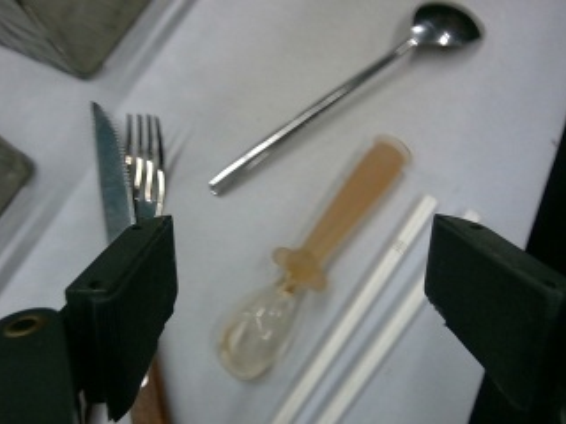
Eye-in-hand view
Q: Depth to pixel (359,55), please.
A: 21.9 centimeters from the camera.
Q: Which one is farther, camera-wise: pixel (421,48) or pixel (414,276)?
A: That would be pixel (421,48).
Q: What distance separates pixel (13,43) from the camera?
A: Estimated at 21.8 centimeters.
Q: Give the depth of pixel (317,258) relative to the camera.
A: That's 17.1 centimeters.
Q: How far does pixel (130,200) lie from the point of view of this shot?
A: The depth is 18.7 centimeters.
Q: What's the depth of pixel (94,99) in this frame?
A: About 21.6 centimeters from the camera.
